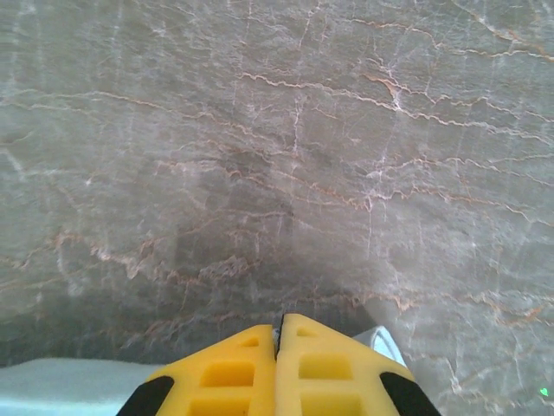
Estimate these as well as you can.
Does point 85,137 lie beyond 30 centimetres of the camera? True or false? False.
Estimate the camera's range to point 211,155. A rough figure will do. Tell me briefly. Measured from the camera, point 211,155 is 14 centimetres away.
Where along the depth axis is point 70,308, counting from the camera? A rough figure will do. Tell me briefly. Relative to the camera, point 70,308 sits at a depth of 14 centimetres.
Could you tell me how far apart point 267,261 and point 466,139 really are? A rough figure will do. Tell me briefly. The 3D distance between point 267,261 and point 466,139 comes to 11 centimetres.
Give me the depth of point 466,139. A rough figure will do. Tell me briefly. In camera coordinates, point 466,139 has a depth of 15 centimetres.
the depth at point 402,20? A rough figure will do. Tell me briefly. Point 402,20 appears at a camera distance of 15 centimetres.
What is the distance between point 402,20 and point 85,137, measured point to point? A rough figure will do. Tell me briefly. Measured in 3D, the distance from point 402,20 to point 85,137 is 14 centimetres.
